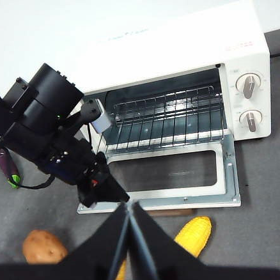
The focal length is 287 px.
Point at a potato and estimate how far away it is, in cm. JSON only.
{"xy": [45, 248], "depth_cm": 49.6}
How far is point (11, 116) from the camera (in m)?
0.329
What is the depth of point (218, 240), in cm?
46.0
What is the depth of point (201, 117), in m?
0.610
